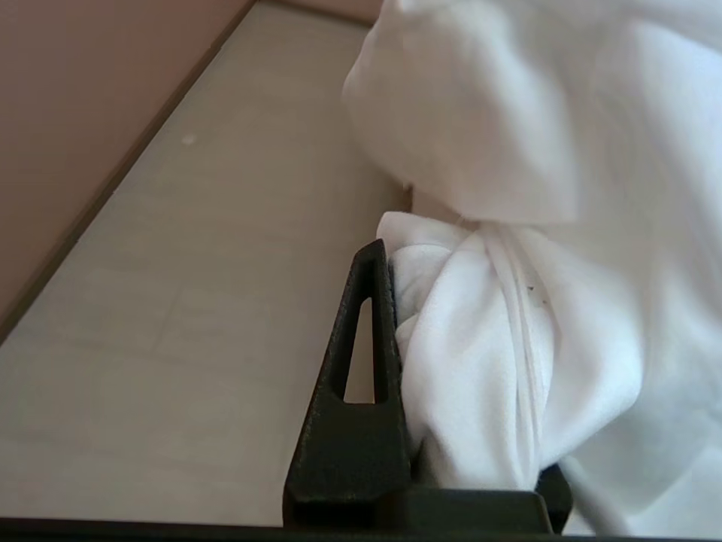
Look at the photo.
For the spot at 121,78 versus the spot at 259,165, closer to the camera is the spot at 121,78.
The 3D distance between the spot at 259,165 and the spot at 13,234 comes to 68.7 cm.
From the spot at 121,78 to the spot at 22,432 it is 77.7 cm.
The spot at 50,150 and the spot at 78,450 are 55.1 cm apart.
